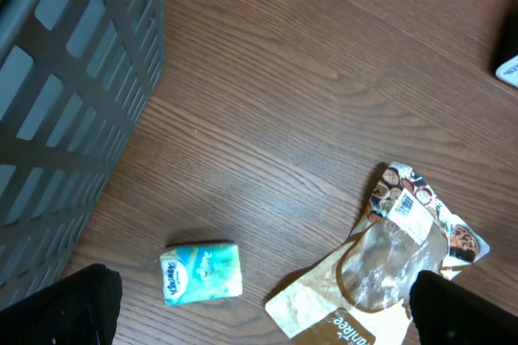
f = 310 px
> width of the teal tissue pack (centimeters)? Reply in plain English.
My estimate is 7.3 cm.
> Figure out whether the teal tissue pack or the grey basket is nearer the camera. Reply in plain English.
Closer: the grey basket
